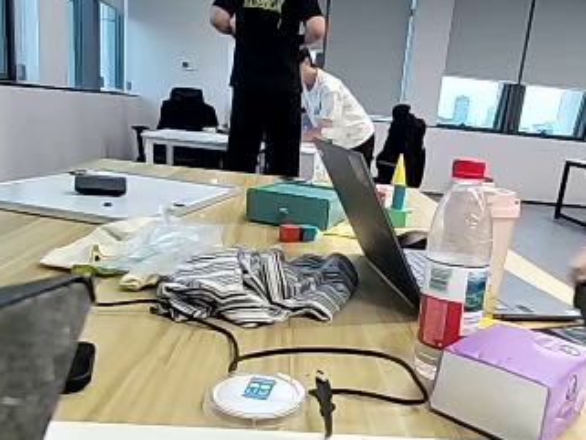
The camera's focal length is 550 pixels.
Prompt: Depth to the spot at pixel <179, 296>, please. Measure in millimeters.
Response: About 668 mm from the camera.

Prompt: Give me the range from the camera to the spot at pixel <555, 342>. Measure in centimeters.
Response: 50.1 cm, roughly.

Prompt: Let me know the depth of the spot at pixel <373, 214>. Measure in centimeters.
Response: The camera is 74.9 cm from the spot at pixel <373, 214>.

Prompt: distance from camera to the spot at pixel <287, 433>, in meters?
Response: The depth is 0.414 m.

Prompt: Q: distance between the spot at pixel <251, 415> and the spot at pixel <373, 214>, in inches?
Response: About 14.9 in.

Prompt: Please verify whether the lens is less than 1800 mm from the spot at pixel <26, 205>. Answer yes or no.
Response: yes

